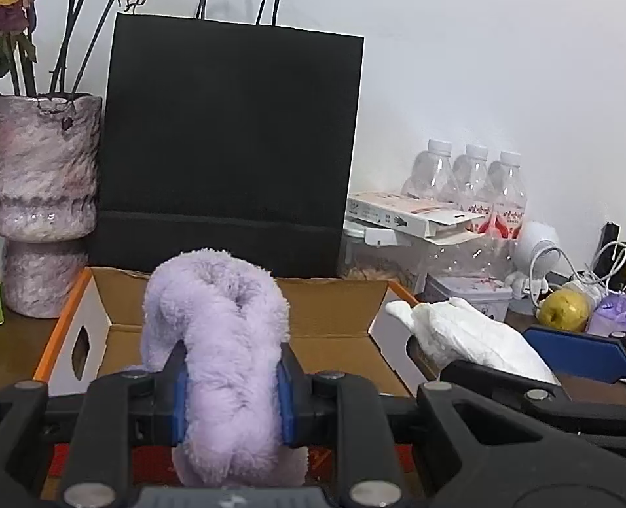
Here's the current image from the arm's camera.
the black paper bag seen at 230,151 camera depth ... 47.0 centimeters.
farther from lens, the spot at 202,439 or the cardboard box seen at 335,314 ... The cardboard box seen at 335,314.
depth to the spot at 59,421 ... 8.6 centimeters.
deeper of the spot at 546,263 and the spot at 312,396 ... The spot at 546,263.
